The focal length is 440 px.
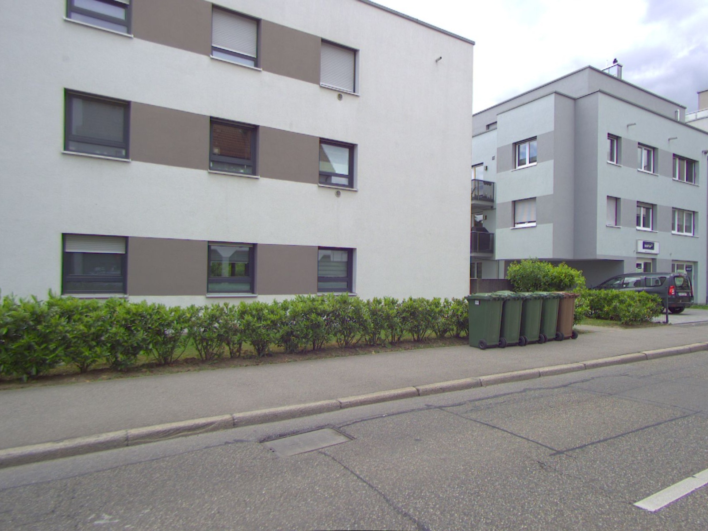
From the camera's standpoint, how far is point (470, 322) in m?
8.74

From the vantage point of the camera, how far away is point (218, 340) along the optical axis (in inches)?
273

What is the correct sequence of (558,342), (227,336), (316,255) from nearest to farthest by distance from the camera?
(227,336), (558,342), (316,255)

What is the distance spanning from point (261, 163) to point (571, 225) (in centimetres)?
1518

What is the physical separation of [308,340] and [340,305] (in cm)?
108

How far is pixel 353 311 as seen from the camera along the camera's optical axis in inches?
314

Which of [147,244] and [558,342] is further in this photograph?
[147,244]

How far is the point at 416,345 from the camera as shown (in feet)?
27.2

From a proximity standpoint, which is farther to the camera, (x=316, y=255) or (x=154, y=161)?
(x=316, y=255)

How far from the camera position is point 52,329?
19.0 feet

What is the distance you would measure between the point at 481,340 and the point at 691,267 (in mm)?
22691

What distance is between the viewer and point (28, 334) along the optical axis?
567 cm

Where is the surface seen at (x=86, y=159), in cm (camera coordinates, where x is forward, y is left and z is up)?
(977, 594, 226)

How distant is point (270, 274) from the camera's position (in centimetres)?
1190

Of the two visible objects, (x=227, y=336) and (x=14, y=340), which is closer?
(x=14, y=340)

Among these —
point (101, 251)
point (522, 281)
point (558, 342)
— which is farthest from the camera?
point (522, 281)

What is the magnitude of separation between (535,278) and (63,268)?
1432 cm

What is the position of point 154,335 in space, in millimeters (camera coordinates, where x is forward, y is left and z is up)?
(6370, 2905, -976)

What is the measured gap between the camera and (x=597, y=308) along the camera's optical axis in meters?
14.4

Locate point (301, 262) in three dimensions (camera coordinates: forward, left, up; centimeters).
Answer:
(1232, 148, 7)

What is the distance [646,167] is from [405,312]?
789 inches

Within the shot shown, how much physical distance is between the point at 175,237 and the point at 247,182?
230 centimetres

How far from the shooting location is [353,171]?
43.3 ft
